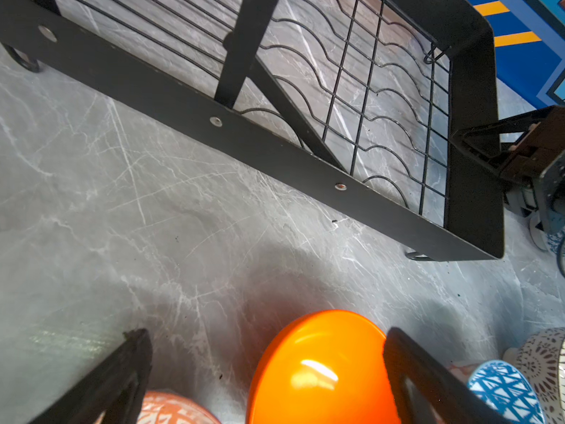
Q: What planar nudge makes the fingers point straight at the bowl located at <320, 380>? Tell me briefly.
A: 4 centimeters to the right and 9 centimeters down, roughly.
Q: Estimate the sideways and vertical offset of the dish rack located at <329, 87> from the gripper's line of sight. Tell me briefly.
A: Correction is 7 centimeters to the right and 8 centimeters up.
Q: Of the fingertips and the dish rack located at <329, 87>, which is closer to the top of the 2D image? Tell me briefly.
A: The dish rack located at <329, 87> is closer to the top edge than the fingertips.
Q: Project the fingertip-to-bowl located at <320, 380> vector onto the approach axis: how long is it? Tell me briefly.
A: About 4 centimeters, forward only.
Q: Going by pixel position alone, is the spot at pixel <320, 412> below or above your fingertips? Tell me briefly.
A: In the 2D image, the spot at pixel <320, 412> is below the fingertips.
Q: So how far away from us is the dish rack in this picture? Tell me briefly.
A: Depth: 26 centimeters.
